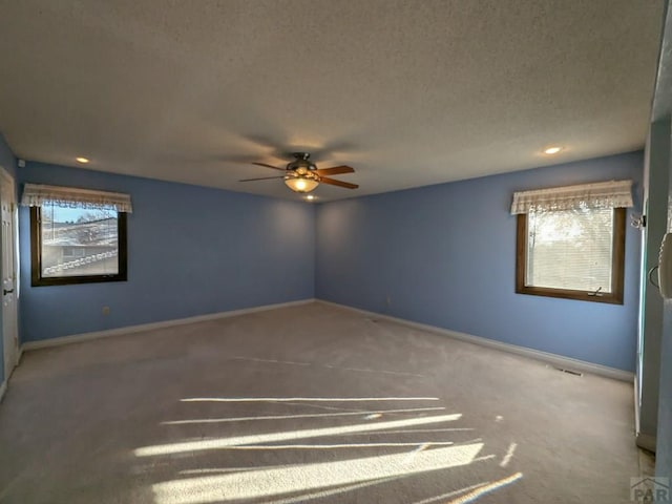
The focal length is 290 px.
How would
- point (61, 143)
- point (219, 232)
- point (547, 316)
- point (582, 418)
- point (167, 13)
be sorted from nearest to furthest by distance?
1. point (167, 13)
2. point (582, 418)
3. point (61, 143)
4. point (547, 316)
5. point (219, 232)

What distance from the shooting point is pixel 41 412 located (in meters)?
2.26

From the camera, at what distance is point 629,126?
2.31m

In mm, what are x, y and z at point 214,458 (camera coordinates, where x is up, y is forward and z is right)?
(-1300, 1813, -764)

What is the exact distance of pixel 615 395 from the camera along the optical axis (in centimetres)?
263

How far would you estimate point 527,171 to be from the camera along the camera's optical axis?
141 inches

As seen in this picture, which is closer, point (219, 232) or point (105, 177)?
point (105, 177)

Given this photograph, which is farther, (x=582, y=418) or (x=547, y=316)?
(x=547, y=316)

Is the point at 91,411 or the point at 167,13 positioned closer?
the point at 167,13

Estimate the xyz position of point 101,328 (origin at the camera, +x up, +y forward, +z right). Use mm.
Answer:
(-1070, 4047, -3299)

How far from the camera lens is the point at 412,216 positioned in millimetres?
4781

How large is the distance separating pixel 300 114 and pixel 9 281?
3344 millimetres

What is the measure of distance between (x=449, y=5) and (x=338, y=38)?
1.63 feet

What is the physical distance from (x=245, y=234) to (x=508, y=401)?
4699mm

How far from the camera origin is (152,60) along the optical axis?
1545mm

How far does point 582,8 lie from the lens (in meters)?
1.19

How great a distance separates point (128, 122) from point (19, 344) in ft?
10.1

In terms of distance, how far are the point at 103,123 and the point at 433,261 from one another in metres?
4.22

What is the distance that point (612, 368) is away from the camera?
9.84ft

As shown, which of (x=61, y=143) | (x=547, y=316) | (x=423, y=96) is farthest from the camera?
(x=547, y=316)

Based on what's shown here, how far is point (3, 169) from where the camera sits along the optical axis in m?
2.68

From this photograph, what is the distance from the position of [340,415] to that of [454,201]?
10.9ft

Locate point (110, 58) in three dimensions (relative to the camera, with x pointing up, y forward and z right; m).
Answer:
(1.03, 1.53, -1.19)
